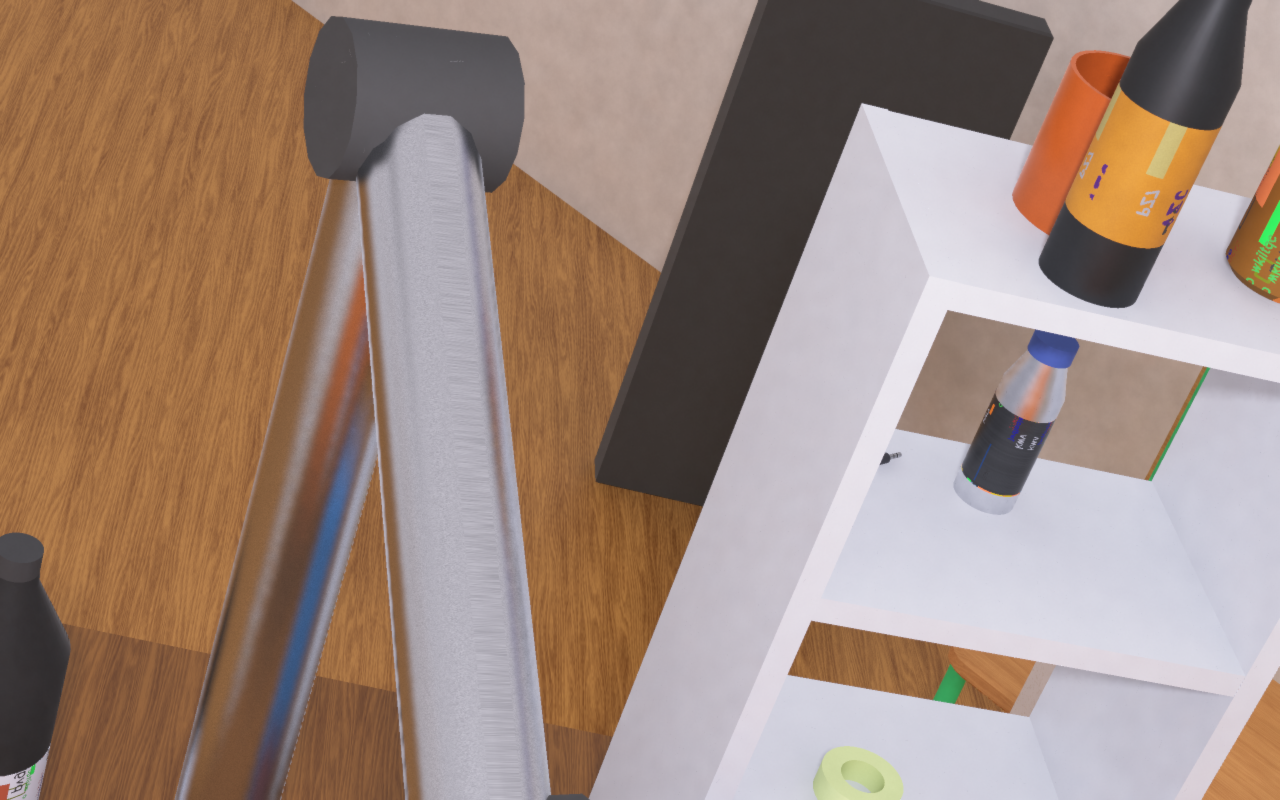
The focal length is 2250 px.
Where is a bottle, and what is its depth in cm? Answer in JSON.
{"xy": [1016, 425], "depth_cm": 144.8}
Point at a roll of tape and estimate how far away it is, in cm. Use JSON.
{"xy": [859, 772], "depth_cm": 157.2}
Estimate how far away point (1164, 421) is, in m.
3.861
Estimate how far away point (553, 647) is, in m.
3.439
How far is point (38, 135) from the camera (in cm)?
424.5
